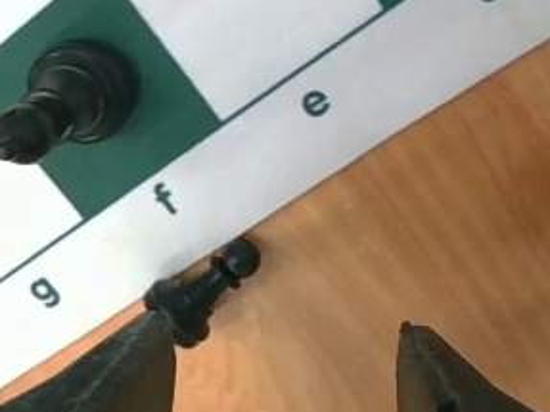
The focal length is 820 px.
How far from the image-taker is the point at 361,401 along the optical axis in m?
0.180

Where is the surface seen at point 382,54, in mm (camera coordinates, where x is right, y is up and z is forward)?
(20, 27, 150)

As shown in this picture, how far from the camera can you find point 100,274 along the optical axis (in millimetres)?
177

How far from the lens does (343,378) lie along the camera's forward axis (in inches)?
7.03

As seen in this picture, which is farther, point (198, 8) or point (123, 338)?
point (198, 8)

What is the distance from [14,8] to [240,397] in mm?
94

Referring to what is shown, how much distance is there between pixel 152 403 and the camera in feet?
0.425

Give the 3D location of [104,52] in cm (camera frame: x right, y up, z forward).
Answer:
(-3.1, 2.8, 15.6)

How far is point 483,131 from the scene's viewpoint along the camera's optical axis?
153 mm

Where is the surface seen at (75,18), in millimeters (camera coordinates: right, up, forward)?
(-37, 35, 156)

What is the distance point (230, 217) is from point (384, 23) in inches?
1.92

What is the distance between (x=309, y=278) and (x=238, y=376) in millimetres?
30

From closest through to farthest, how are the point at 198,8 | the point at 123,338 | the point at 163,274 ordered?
the point at 123,338
the point at 198,8
the point at 163,274

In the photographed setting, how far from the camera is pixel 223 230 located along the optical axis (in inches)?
6.62

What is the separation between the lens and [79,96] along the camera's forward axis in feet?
0.487

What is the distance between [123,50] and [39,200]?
3.8 cm

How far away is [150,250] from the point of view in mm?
173

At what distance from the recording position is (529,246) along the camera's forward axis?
160mm

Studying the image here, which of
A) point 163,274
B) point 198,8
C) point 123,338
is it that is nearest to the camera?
point 123,338

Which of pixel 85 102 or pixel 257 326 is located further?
pixel 257 326

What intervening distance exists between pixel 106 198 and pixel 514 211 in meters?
0.082

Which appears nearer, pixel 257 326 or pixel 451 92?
pixel 451 92
